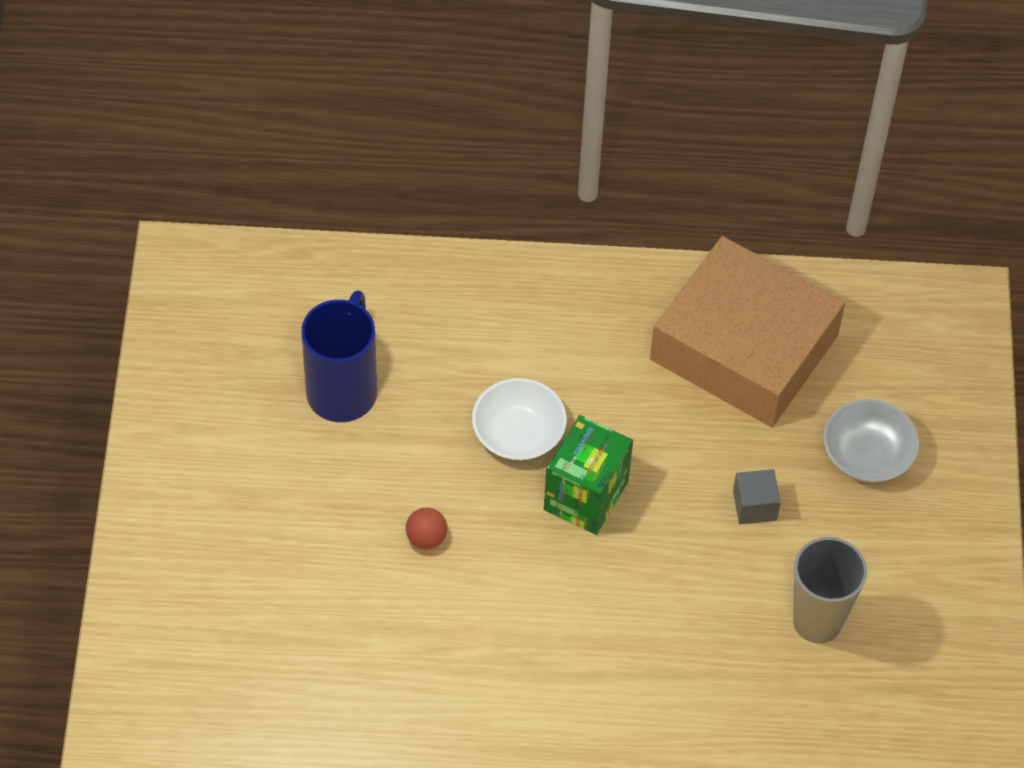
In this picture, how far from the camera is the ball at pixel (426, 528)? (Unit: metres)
It's about 2.66 metres away.
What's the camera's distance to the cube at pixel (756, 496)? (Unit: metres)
Its depth is about 2.69 metres.
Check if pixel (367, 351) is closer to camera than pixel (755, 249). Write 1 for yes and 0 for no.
1
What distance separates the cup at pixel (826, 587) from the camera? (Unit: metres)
It's about 2.65 metres away.
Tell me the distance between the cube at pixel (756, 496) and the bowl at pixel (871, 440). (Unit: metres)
My estimate is 0.15 metres.
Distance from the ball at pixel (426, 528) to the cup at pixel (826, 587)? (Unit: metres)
Straight line: 0.38 metres.
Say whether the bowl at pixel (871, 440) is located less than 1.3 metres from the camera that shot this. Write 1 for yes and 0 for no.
0
